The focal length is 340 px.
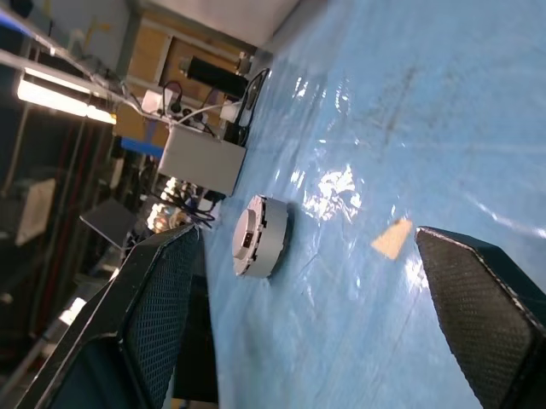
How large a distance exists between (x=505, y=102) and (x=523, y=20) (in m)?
0.041

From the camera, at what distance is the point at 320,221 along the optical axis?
28.9 cm

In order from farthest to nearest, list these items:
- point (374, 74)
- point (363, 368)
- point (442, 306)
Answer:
1. point (374, 74)
2. point (363, 368)
3. point (442, 306)

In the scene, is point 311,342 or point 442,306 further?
point 311,342

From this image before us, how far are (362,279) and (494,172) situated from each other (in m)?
0.097

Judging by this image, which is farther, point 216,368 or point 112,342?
point 216,368

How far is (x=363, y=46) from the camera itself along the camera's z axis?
31.9 cm

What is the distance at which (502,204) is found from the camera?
13.6cm

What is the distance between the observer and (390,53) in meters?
0.266

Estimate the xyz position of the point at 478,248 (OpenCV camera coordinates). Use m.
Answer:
(0.047, 0.010, 0.075)

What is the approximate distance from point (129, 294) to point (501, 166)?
15.2cm

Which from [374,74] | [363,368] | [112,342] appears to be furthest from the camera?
[374,74]

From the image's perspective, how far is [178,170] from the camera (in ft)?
2.339

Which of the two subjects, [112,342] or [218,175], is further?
[218,175]

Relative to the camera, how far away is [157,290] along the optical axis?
74mm

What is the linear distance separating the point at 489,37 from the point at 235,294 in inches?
15.80

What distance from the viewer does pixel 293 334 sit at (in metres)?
0.271

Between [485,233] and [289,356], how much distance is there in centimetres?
18.2

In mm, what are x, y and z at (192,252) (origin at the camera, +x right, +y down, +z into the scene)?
(-23, 14, 100)

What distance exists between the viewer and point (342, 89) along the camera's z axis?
337mm

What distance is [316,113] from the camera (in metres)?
0.391

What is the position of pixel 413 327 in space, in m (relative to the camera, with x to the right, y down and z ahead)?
(0.069, 0.058, 0.160)

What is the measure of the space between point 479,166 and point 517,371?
0.115m
